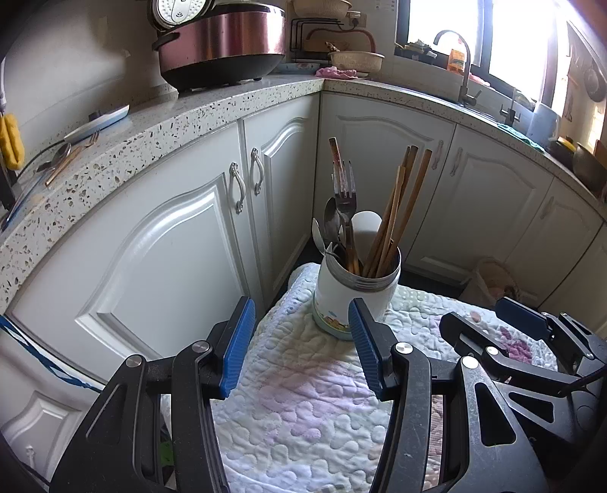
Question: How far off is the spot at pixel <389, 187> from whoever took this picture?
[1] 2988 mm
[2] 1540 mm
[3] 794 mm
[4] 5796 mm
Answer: 3

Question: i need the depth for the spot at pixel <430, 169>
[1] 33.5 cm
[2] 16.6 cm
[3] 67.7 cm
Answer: 3

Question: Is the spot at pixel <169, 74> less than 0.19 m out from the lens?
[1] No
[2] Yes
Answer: 1

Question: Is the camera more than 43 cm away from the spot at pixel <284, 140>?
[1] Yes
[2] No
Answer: 1

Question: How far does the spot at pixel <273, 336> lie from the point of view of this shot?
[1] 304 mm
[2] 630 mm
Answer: 1

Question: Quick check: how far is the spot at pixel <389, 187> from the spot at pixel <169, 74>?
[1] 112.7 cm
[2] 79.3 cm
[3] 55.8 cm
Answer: 2

